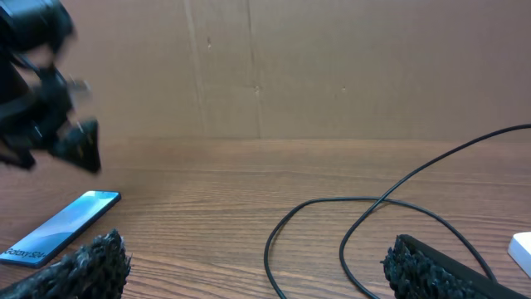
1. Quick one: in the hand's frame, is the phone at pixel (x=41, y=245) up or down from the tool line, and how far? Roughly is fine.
8 inches down
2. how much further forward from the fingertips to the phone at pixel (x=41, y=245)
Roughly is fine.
8 inches
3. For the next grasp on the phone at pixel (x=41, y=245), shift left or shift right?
left
